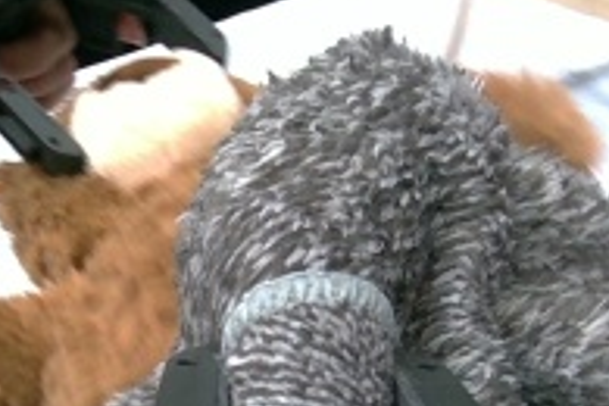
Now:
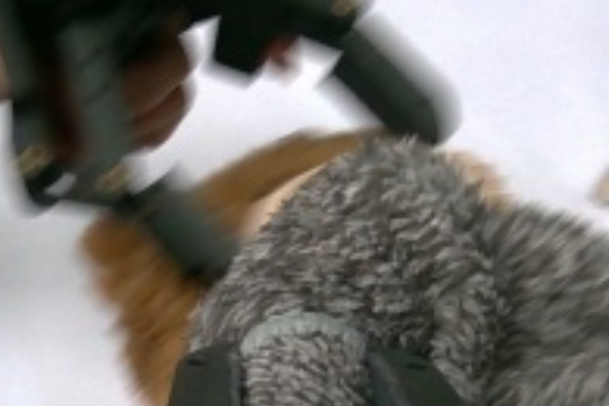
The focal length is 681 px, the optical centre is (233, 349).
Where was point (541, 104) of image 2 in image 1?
hidden
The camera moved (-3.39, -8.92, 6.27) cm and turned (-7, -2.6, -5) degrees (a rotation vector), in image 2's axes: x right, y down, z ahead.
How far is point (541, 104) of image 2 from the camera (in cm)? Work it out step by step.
Same point in image 1: hidden, so can't triangulate
Estimated depth ~ 36.6 cm
